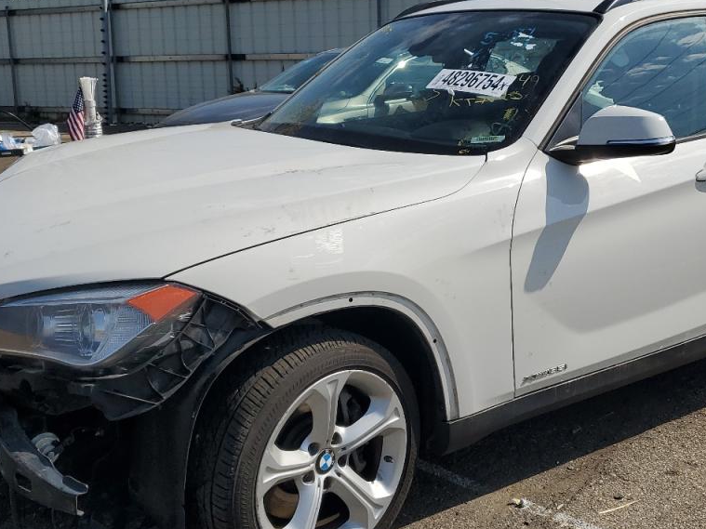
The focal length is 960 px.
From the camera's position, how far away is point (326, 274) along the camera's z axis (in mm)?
2764

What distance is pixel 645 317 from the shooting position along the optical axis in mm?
3593

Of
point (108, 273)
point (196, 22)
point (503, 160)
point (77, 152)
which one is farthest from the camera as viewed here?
point (196, 22)

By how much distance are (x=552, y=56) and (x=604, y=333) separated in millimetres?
1038

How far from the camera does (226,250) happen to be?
2690 millimetres

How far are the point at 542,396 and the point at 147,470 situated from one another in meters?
1.40

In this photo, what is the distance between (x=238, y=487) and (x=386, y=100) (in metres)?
1.76

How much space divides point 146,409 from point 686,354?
2257mm

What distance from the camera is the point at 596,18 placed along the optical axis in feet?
11.9

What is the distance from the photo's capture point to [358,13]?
18.7 metres

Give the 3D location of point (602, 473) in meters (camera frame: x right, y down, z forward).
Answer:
(0.98, 0.82, 3.73)

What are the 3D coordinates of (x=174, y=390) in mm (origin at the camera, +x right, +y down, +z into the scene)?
(-475, 336, 2591)

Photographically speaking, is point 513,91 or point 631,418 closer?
point 513,91

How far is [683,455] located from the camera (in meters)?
3.87

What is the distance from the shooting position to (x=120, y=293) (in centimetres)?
261

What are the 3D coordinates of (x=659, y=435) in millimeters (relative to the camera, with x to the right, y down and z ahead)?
(1319, 738, 4073)

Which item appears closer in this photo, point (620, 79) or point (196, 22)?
point (620, 79)

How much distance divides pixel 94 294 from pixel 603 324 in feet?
5.94

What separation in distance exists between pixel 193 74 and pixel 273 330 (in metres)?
19.3

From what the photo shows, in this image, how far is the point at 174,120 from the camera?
8.32 meters

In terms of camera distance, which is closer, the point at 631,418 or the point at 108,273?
the point at 108,273

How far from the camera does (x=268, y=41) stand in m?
20.1

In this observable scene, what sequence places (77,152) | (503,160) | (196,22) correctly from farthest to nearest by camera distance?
1. (196,22)
2. (77,152)
3. (503,160)
